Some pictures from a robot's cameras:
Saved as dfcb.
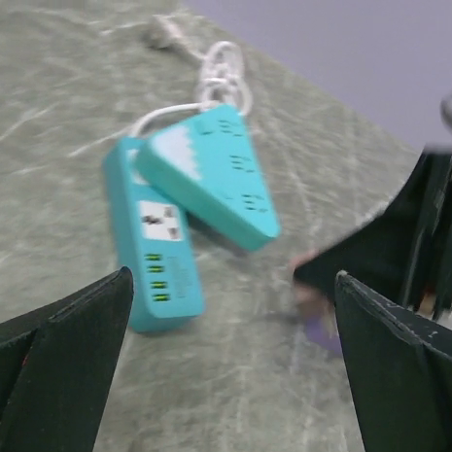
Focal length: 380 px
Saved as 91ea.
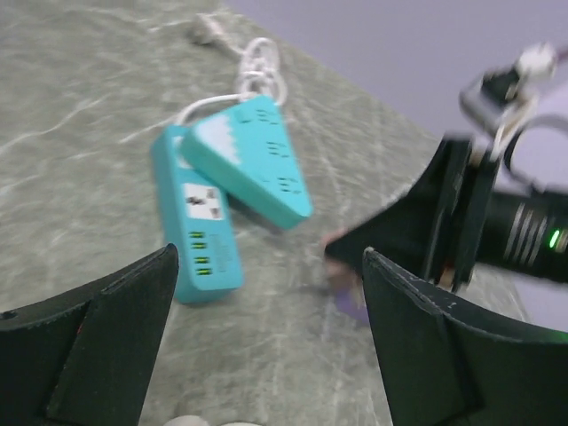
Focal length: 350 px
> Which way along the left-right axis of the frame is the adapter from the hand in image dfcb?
left
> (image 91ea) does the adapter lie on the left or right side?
left
